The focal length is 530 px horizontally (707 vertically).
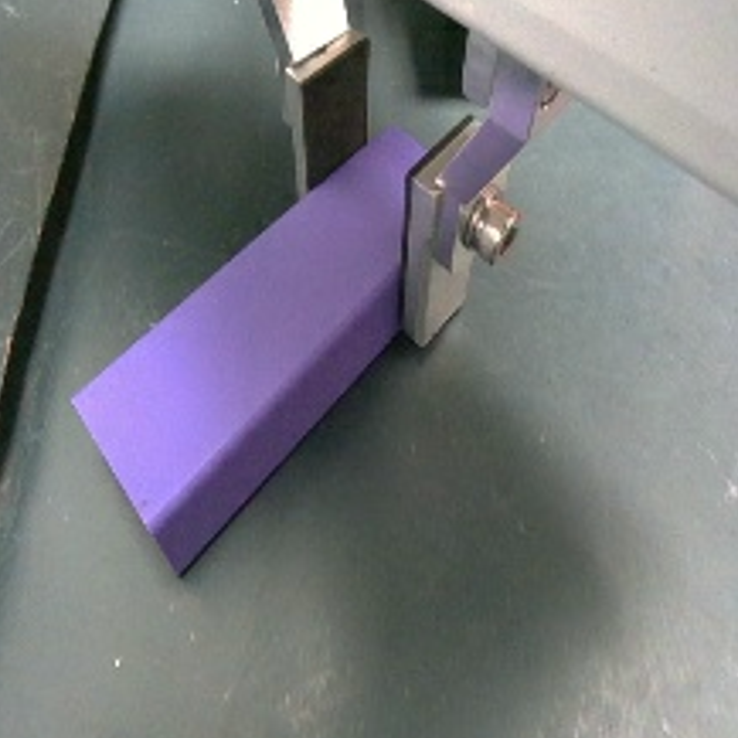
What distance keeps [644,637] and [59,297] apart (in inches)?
6.33

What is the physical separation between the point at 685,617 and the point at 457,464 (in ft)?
0.173

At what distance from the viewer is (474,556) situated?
11.9cm

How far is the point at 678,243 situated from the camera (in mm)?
161

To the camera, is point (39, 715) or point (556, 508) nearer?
point (39, 715)

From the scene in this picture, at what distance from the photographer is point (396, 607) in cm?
11.3

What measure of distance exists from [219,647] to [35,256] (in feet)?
0.352

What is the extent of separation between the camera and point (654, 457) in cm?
13.0

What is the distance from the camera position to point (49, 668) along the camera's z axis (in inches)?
4.18

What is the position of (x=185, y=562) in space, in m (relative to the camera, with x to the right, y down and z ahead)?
(-0.040, 0.031, 0.114)

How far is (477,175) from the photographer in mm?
117

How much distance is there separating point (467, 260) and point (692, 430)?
0.064m

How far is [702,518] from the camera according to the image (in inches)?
4.86

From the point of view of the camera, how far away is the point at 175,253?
0.512 ft

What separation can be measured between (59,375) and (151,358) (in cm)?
3.1

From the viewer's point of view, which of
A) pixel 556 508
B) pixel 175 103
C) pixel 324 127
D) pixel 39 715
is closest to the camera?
pixel 39 715

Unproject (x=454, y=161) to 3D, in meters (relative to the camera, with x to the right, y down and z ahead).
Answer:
(0.019, -0.035, 0.119)

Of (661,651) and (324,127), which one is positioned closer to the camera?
(661,651)

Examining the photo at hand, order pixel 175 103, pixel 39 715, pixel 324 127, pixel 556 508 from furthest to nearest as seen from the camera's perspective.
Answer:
pixel 175 103 > pixel 324 127 > pixel 556 508 > pixel 39 715

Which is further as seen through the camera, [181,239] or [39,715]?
[181,239]

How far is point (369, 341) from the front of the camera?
0.468 ft

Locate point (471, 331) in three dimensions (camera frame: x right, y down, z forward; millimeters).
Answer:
(28, -8, 145)
